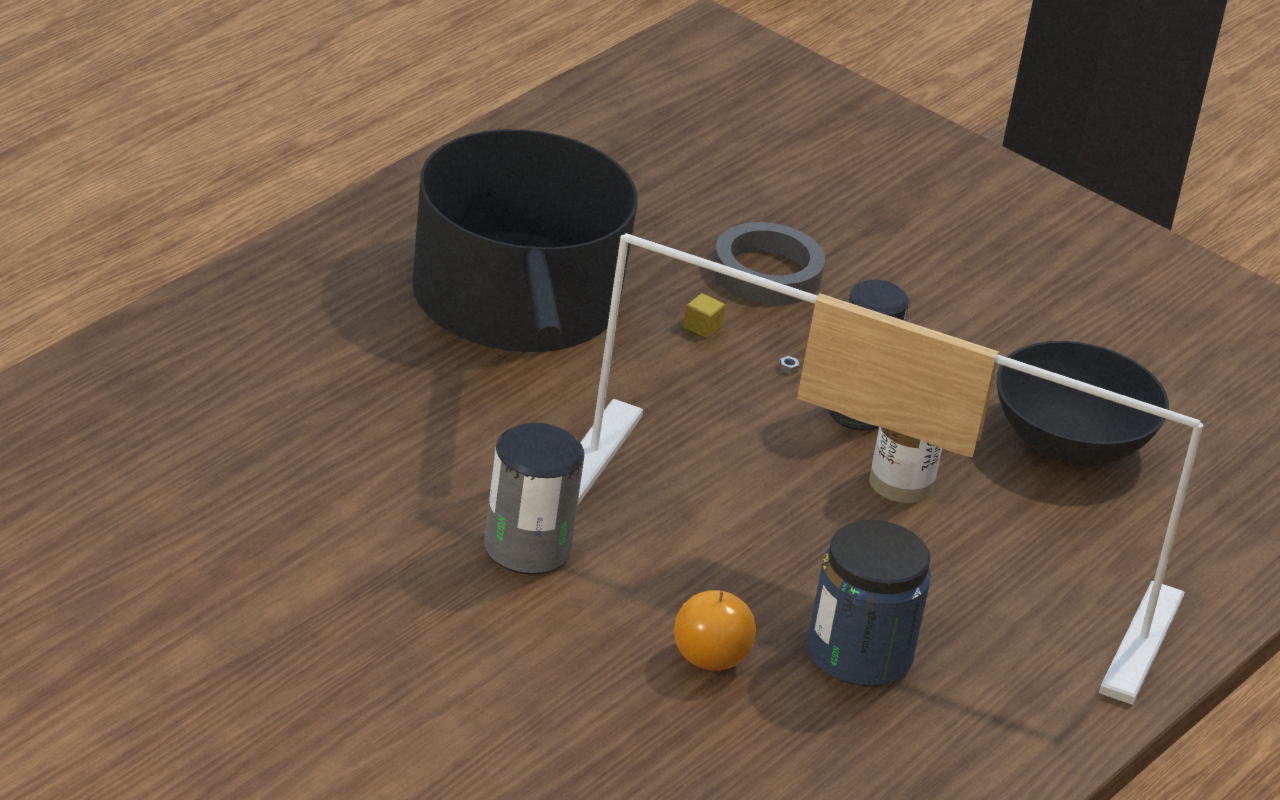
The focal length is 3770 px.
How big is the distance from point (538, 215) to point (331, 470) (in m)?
0.43

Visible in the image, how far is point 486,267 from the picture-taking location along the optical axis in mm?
3378

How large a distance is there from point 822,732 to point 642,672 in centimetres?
15.6

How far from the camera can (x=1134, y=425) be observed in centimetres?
342.2

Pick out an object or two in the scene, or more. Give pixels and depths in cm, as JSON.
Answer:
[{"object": "jar", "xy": [869, 603], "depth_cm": 304.5}, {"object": "bowl", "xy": [1076, 413], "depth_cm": 344.8}]

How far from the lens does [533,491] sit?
3.11 m

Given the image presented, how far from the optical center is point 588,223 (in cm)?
354.6

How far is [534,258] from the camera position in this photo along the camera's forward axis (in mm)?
3340

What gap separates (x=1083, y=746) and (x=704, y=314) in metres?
0.61

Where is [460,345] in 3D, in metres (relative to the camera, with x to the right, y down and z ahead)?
(-0.163, -0.050, 3.424)

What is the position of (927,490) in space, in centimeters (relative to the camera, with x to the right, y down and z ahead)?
(25.3, 8.0, 331.6)

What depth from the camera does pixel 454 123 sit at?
4.97m

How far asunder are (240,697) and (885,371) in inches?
23.58

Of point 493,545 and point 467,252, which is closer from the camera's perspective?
point 493,545

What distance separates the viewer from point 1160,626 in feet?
10.48

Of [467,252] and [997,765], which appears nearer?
[997,765]

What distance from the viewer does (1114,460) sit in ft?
11.03

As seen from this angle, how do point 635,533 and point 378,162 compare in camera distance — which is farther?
point 378,162
